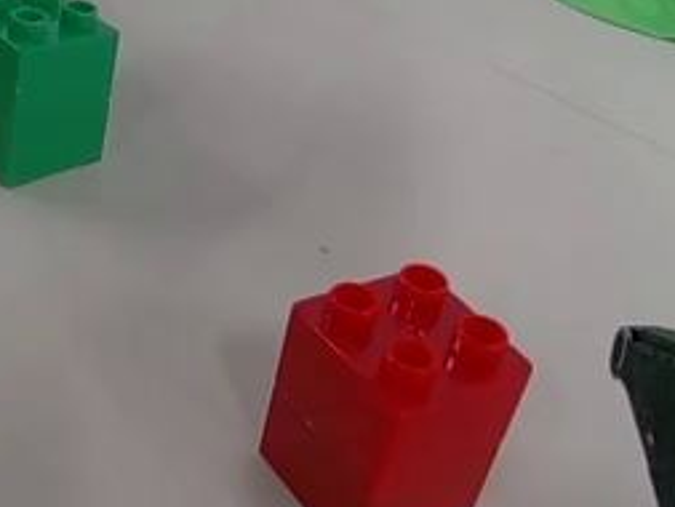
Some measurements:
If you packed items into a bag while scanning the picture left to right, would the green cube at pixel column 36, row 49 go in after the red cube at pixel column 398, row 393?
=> no
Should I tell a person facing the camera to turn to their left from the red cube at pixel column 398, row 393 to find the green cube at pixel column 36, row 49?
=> no
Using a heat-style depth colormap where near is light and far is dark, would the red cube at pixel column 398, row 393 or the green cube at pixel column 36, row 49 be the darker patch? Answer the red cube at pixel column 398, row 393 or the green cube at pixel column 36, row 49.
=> the green cube
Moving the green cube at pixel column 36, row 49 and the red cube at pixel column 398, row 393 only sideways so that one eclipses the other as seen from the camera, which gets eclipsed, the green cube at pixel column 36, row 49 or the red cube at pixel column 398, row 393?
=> the green cube
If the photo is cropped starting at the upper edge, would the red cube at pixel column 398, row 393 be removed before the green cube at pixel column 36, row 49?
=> no
